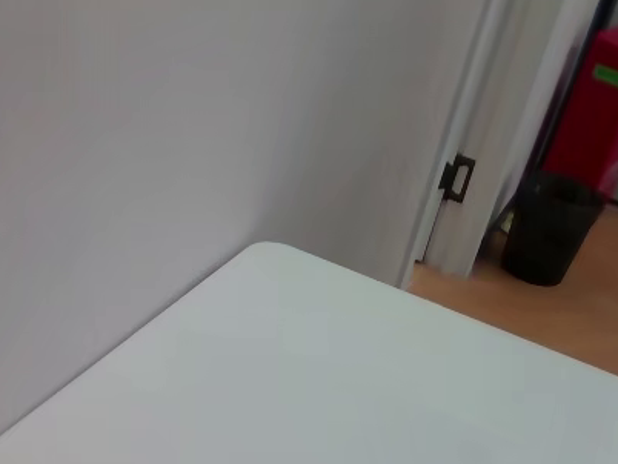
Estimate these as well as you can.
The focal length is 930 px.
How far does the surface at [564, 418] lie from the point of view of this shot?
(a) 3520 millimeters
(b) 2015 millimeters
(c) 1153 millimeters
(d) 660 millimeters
(d)
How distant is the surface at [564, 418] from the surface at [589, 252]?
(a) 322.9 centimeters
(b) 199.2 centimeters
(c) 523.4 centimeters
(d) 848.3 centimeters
(b)
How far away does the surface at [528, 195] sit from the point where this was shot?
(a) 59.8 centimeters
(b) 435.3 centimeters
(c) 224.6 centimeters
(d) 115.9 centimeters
(c)
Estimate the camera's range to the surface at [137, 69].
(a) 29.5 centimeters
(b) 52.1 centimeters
(b)
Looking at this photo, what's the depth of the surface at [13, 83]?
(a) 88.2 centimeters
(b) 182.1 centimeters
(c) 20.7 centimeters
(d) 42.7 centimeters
(d)
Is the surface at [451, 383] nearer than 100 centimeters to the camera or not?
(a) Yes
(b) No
(a)
